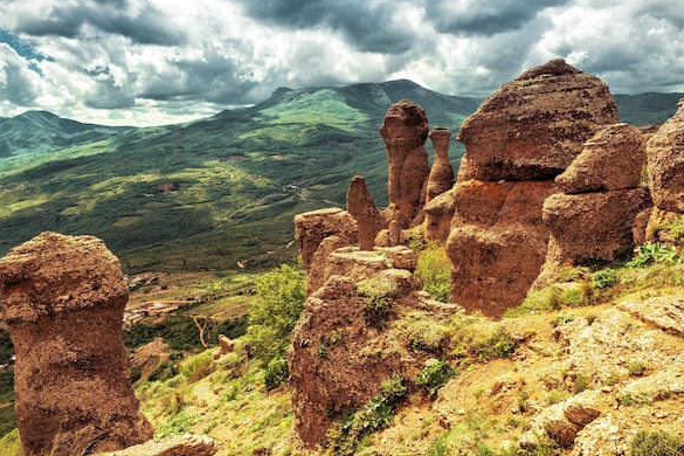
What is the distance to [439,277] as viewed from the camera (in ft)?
130

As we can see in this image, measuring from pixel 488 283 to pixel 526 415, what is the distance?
17183 mm

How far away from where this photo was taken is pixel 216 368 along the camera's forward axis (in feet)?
151

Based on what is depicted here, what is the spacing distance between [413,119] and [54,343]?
5012 cm

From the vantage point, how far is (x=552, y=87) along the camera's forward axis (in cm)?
2686

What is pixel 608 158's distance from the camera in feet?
63.3

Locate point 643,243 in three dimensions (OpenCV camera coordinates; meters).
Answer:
(11.90, 0.62, 16.57)

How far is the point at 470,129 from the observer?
97.0 ft

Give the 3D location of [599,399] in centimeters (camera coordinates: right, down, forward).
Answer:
(596, 396, 979)

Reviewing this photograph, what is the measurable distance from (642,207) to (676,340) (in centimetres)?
1031

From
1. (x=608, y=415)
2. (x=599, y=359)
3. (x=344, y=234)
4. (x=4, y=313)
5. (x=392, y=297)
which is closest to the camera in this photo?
(x=608, y=415)

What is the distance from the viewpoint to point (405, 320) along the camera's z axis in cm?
1725

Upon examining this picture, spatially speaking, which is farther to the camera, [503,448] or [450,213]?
[450,213]

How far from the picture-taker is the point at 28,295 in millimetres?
22106

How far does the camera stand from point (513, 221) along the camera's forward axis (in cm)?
2722

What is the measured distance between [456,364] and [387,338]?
2818mm

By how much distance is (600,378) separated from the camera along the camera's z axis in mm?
10673

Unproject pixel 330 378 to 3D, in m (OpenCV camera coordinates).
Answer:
(-0.45, 5.89, 16.78)

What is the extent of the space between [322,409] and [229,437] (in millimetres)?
10517

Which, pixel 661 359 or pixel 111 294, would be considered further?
pixel 111 294

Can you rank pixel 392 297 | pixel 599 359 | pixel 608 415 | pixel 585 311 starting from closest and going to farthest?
pixel 608 415 → pixel 599 359 → pixel 585 311 → pixel 392 297

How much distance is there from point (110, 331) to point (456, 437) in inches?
792

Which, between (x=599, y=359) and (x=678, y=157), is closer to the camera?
(x=599, y=359)
